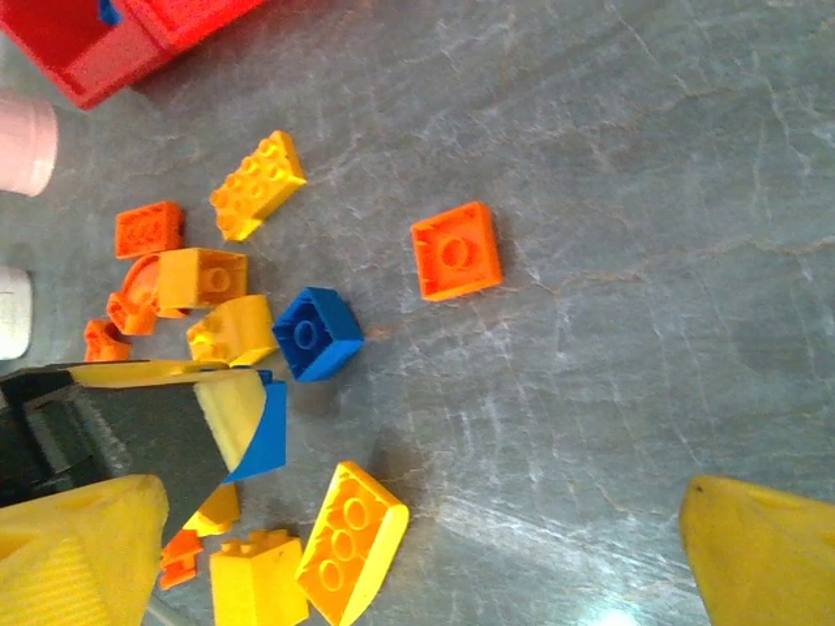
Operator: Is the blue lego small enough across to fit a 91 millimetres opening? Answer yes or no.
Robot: Yes
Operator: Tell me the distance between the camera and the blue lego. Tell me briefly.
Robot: Maybe 228 millimetres.
